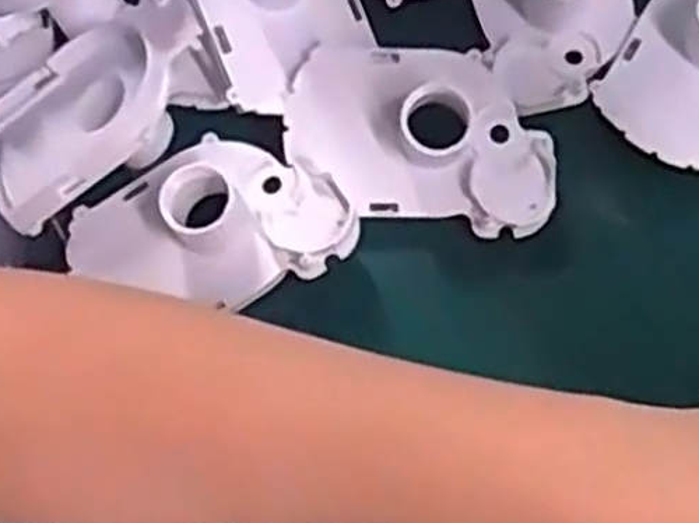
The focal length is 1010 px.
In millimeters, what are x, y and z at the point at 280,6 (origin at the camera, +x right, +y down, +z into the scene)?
(-26, -100, 406)

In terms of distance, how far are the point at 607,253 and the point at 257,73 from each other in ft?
0.50

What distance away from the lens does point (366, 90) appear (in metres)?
0.40

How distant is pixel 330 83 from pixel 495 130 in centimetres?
6.6

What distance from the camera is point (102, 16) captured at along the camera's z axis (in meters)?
0.41

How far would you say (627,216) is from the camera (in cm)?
39.3

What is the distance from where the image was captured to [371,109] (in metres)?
0.39

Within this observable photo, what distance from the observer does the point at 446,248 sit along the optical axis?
1.274ft

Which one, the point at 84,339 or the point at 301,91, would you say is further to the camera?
the point at 301,91

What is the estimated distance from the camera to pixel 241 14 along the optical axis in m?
0.40

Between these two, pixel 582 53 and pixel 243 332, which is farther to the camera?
pixel 582 53

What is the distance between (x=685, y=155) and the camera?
39.1 centimetres

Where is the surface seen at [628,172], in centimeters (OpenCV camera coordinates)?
(11.1, -3.5, 39.6)

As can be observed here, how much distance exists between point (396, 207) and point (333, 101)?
0.156 ft

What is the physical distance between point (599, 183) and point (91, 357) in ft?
0.68

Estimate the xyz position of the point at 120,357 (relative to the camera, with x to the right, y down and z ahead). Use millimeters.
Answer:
(-65, 28, 294)

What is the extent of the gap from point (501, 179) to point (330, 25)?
0.09 meters

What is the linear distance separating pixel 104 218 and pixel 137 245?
0.055 feet

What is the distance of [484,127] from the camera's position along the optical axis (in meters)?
0.39

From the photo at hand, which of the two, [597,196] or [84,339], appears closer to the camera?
[84,339]

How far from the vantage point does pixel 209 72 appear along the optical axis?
0.41 m
